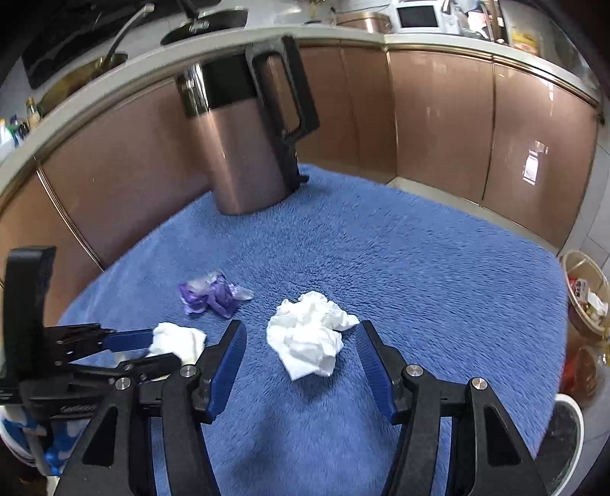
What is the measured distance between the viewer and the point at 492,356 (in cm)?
12.5

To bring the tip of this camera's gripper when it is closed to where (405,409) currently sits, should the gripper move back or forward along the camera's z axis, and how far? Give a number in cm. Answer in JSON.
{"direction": "back", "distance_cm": 6.8}

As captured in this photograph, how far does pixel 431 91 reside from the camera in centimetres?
62.5

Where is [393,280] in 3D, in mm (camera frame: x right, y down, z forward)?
(83, 14, 201)

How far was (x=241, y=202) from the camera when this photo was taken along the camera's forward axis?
0.328 metres

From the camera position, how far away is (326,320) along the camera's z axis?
6.07 inches

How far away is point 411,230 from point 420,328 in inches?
4.87

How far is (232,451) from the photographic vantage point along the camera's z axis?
0.402 ft

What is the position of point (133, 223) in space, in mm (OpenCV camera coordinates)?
(-352, -88, 396)

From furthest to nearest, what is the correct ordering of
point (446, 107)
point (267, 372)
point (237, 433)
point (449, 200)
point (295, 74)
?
point (449, 200), point (446, 107), point (295, 74), point (267, 372), point (237, 433)

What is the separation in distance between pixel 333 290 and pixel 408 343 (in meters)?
0.082

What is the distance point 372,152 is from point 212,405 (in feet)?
3.230

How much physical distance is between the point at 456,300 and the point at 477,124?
2.855ft

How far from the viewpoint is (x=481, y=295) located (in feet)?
0.539

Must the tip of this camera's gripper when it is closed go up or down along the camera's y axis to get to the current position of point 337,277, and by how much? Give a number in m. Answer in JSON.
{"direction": "up", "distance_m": 0.025}

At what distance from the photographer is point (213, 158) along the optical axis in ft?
0.943

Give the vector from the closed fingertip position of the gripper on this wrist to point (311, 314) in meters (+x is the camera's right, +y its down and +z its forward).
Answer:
(0.006, -0.003, 0.025)

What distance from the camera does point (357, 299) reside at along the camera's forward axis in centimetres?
19.6

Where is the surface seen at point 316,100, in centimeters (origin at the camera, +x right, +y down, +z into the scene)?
(4.5, -48.4, 56.7)

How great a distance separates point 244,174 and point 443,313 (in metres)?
0.291

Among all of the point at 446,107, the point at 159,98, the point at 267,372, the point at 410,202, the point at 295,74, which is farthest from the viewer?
the point at 446,107

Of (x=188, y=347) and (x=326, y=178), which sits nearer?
(x=188, y=347)

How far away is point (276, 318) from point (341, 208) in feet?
0.636

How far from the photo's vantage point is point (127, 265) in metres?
0.323

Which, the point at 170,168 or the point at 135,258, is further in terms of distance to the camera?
the point at 170,168

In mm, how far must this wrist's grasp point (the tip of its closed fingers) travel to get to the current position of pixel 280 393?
63

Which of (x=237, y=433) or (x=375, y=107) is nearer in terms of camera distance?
(x=237, y=433)
